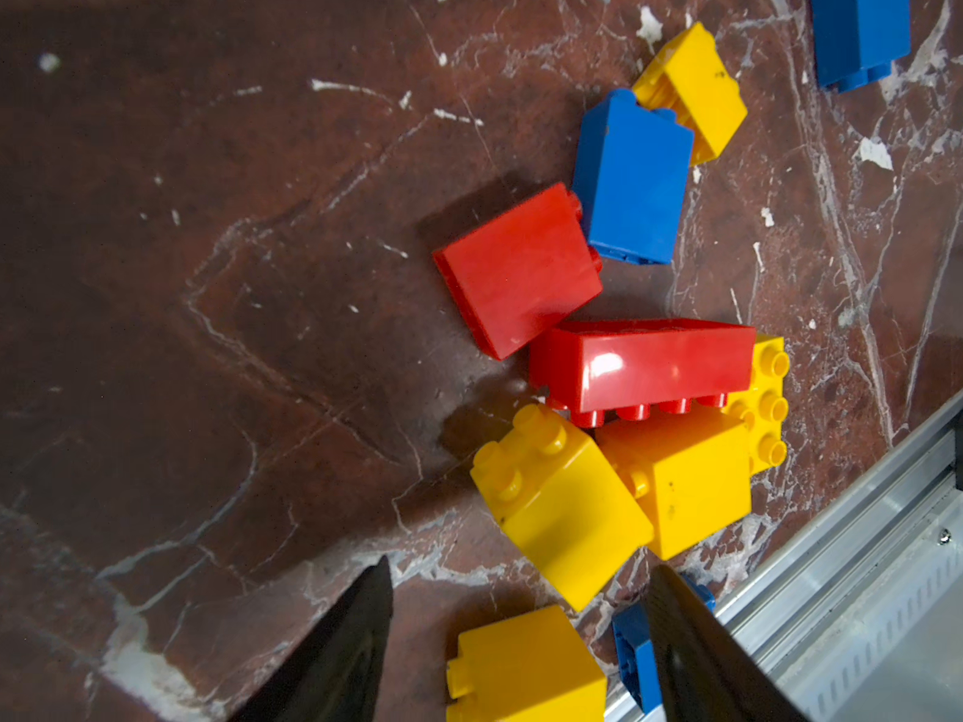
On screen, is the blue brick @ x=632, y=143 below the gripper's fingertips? No.
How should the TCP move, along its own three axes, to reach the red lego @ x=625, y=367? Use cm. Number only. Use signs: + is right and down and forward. (3.0, -3.5, 3.5)
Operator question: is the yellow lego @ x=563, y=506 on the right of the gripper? Yes.
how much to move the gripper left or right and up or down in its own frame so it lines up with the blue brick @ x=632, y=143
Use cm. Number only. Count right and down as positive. (3.4, -8.5)
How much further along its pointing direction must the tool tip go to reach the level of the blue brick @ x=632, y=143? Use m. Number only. 0.070
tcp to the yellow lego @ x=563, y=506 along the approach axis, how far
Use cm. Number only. 1.9
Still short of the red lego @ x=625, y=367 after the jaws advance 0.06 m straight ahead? No.
